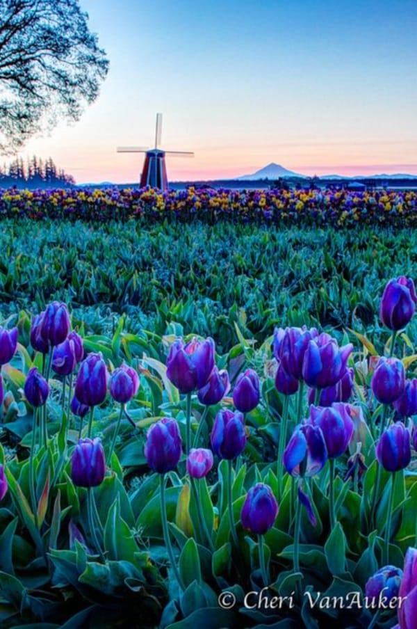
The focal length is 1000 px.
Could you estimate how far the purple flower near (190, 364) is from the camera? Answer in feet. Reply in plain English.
Depth: 4.0 feet.
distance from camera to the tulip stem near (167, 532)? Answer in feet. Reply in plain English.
3.8 feet from the camera.
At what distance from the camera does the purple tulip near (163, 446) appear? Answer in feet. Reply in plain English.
3.7 feet or so.
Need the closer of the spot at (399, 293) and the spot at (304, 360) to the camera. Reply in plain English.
The closer one is the spot at (304, 360).
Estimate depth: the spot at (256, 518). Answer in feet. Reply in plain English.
Depth: 3.6 feet.
